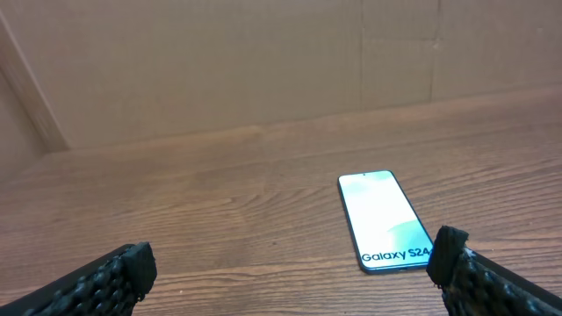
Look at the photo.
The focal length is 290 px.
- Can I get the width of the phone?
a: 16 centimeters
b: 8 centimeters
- b
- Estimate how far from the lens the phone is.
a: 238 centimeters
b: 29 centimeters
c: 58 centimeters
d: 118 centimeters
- b
